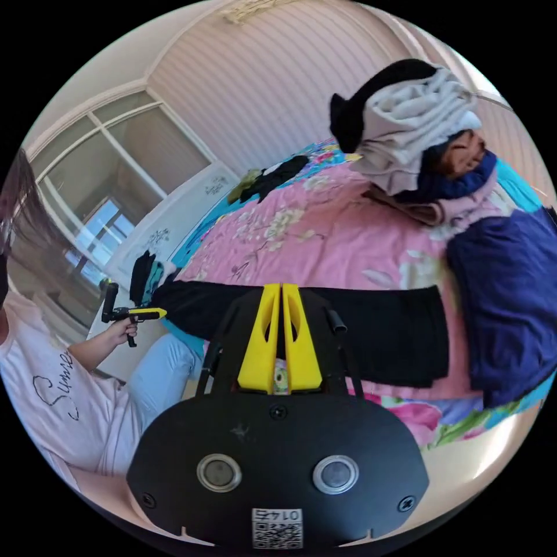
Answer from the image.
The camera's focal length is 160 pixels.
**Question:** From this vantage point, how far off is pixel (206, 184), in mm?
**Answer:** 1656

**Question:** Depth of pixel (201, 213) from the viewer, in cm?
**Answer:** 164.1

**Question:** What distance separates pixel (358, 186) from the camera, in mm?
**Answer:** 482

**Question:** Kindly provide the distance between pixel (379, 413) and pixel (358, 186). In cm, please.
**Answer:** 64.5

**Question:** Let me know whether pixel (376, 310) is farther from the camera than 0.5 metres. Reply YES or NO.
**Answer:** NO.

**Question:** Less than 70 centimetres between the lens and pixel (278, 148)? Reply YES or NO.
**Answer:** NO.

